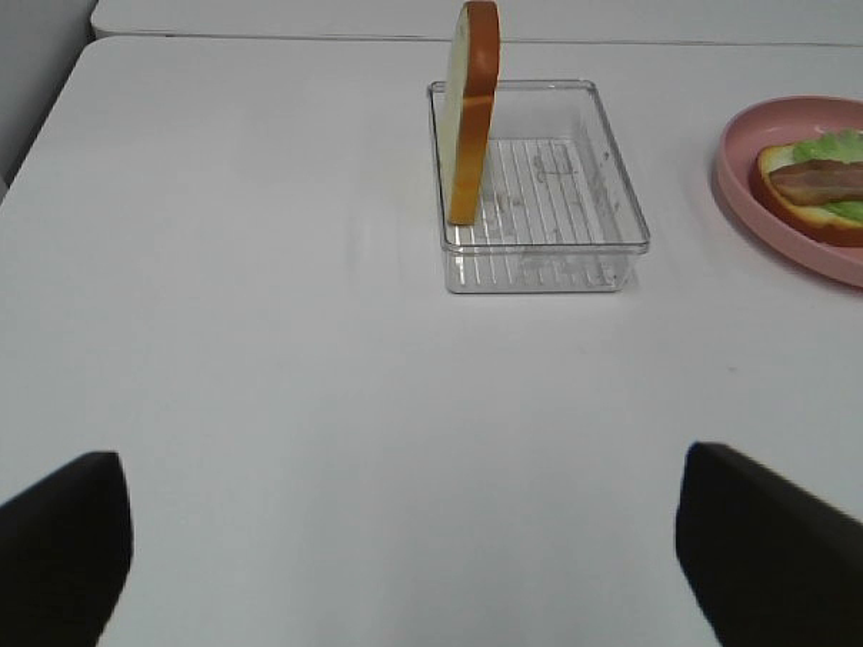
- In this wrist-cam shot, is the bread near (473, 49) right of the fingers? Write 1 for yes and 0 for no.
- 1
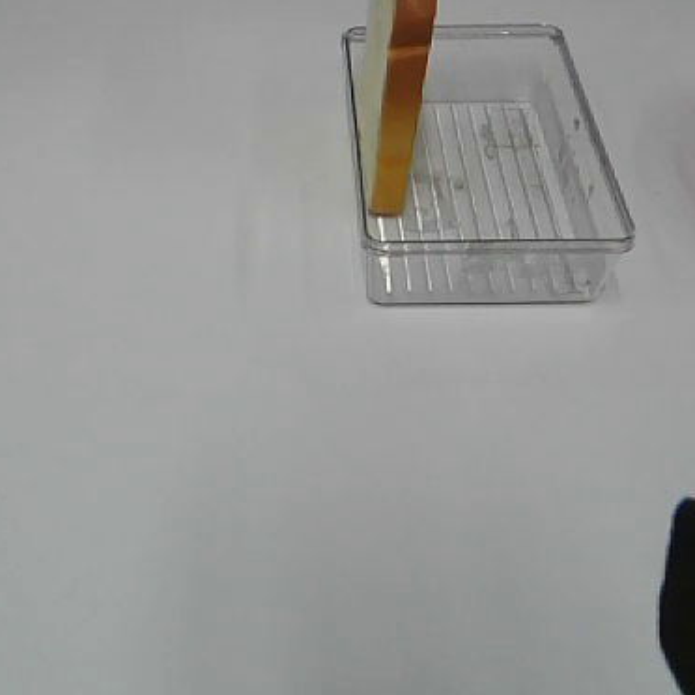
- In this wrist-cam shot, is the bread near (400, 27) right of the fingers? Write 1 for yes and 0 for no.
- 1
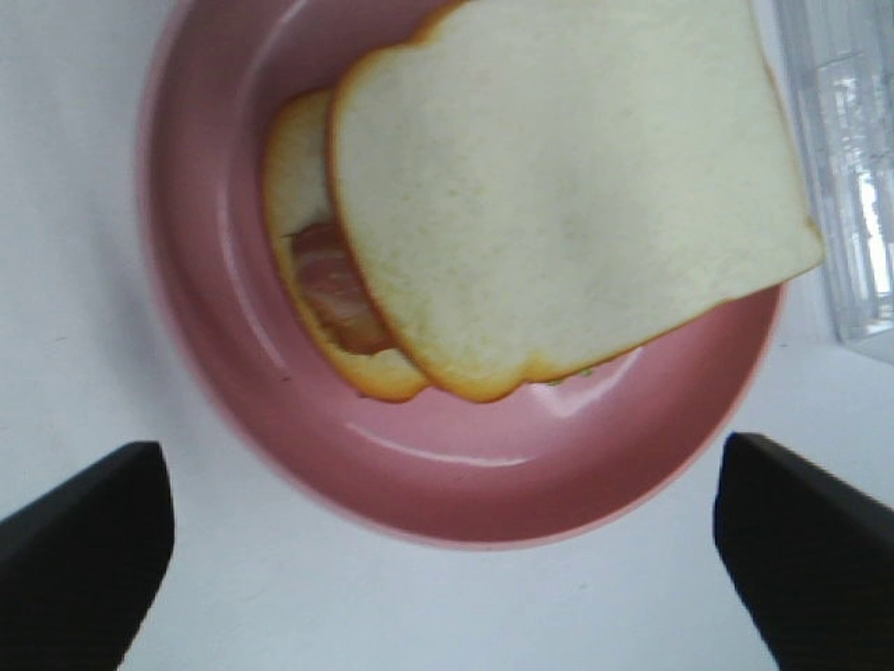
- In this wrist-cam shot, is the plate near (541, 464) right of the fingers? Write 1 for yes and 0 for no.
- 1
